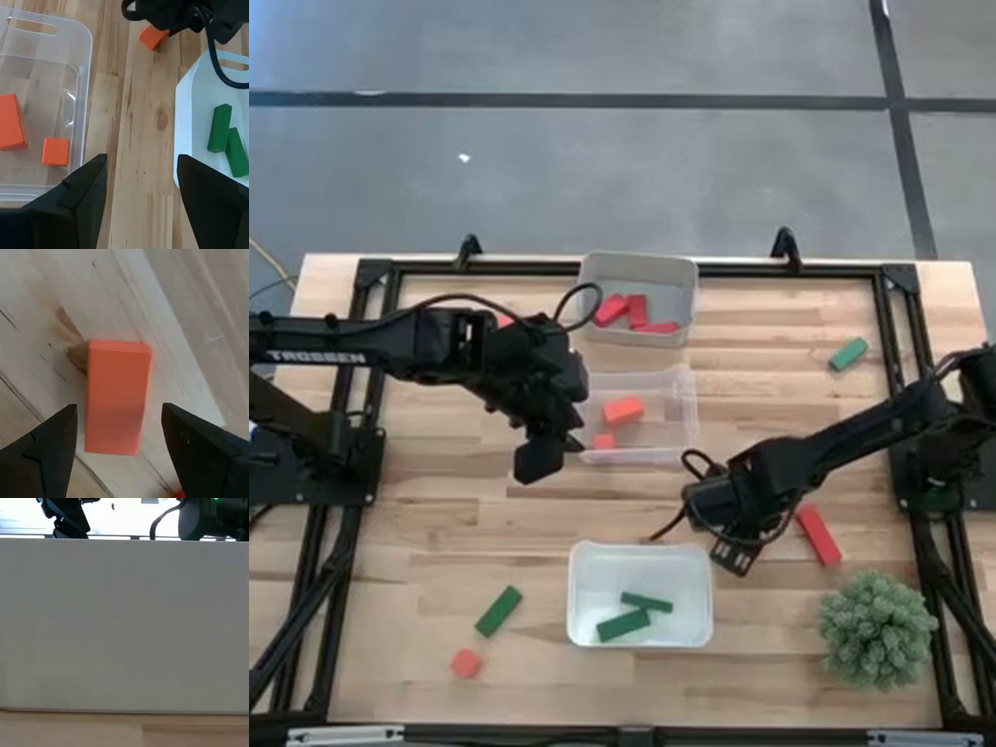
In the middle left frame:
> What left-right and up-down translation of the end effector aligns it with the orange-red block at (116, 396), leaving depth alone, in millimetres?
3 mm to the left and 7 mm up, roughly.
